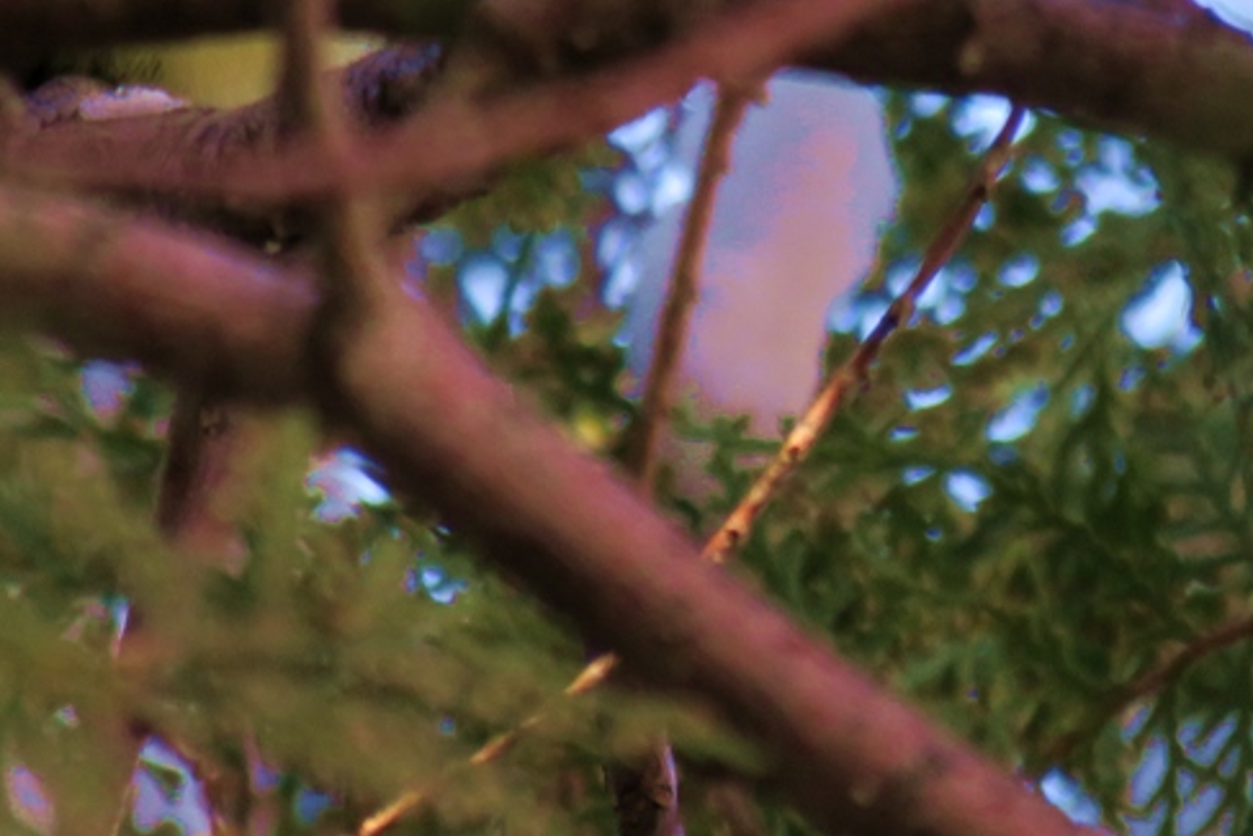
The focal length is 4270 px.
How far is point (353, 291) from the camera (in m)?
0.28
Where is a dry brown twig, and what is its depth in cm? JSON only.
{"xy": [922, 279], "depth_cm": 37.2}
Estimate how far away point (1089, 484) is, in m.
0.38
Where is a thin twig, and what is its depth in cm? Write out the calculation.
Pixel: (680, 286)
Edge pixels: (639, 477), (731, 86)
Apparent size = √((731 - 639)² + (477 - 86)²) = 402 px
Real size ≈ 3.6 cm
Depth = focal length · real size / apparent size = 4270 · 3.6 / 402 = 38.2 cm
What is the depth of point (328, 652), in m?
0.29
